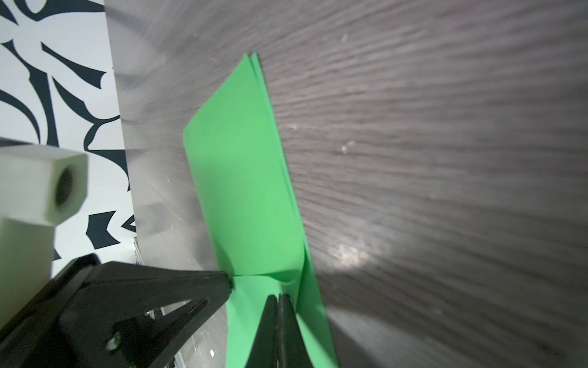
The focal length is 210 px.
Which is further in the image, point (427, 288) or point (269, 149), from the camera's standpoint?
point (269, 149)

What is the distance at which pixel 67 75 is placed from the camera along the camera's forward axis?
1.625 feet

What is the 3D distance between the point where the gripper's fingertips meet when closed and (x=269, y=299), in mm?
10

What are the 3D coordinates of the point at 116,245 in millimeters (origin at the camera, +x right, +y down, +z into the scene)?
(-504, 171, 628)

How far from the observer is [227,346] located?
0.162 m

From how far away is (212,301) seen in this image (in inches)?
5.32

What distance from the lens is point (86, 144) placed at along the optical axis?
0.542 metres

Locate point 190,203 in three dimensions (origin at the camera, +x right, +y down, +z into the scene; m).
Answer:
(-0.084, 0.015, 0.189)

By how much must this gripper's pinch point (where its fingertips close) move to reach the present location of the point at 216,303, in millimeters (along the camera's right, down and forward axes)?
(-43, 23, 43)

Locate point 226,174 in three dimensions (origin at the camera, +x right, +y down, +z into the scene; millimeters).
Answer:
(-34, -6, 128)

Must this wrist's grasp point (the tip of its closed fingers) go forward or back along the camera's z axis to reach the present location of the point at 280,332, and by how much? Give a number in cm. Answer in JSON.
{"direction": "back", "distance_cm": 2.4}

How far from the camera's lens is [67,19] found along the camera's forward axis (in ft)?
1.556

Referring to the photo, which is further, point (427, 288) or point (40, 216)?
point (40, 216)

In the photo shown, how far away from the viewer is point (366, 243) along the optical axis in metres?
0.066

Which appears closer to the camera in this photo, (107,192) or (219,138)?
(219,138)

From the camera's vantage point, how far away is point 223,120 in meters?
0.122

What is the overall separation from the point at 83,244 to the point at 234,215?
712 mm

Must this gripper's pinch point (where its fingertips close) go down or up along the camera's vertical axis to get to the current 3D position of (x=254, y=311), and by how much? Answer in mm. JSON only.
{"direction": "down", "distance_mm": 20}

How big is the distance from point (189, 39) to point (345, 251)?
16.5 cm

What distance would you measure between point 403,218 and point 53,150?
14.7cm

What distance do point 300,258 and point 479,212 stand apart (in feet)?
0.202

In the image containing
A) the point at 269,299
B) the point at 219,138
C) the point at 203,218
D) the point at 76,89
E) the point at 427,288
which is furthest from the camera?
the point at 76,89

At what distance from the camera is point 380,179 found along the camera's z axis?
0.060 metres

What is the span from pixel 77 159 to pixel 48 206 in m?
0.024

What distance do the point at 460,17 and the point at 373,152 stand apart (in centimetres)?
3.2

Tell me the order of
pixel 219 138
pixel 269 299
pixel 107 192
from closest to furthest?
pixel 269 299
pixel 219 138
pixel 107 192

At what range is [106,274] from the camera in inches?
4.62
